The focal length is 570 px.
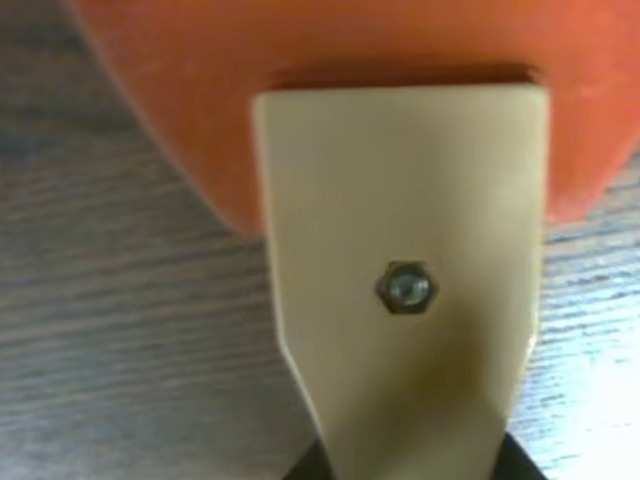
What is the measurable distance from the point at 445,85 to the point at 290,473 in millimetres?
54

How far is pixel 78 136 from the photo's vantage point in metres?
0.090

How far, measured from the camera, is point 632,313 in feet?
0.277

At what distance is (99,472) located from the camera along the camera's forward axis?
0.346 feet

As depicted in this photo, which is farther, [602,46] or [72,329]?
[72,329]

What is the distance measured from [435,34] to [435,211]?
0.021m

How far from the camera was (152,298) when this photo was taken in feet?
0.312

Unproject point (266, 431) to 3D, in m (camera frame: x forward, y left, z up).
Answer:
(0.099, 0.009, -0.033)

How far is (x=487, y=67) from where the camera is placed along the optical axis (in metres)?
0.066

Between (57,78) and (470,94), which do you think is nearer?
(470,94)

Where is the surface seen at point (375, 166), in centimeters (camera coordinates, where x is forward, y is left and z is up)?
(6.6, -0.7, 0.9)

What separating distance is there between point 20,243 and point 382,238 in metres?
0.060

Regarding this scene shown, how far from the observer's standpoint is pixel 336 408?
0.074 meters

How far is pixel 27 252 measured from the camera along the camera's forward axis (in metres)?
0.096

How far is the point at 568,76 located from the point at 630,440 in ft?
0.207

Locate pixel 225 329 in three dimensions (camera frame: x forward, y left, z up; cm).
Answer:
(9.5, 1.5, -1.4)

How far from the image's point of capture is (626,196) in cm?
8.0

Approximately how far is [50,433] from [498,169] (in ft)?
0.289

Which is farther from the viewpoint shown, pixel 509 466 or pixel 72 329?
pixel 72 329

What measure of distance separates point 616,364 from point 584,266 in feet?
0.060

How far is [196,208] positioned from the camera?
90mm
